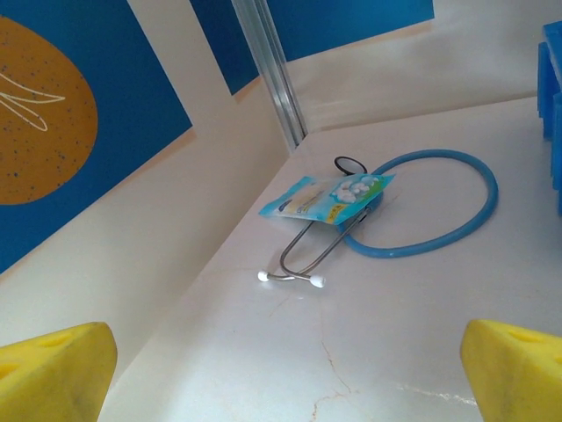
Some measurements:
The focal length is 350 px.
Q1. The surface at (496, 58) is how far from the camera?
A1. About 49.4 centimetres.

Q2. Which is closer: the surface at (158, 360), the surface at (493, 297)?
A2. The surface at (493, 297).

Q3. how far away is the surface at (379, 309) from the camera in this shot
A3. About 28.0 centimetres.

Q4. Which is at a greater distance from the camera, the surface at (377, 145) or the surface at (421, 401)?
A4. The surface at (377, 145).

Q5. please estimate depth for the surface at (11, 210)
A5. About 28.8 centimetres.

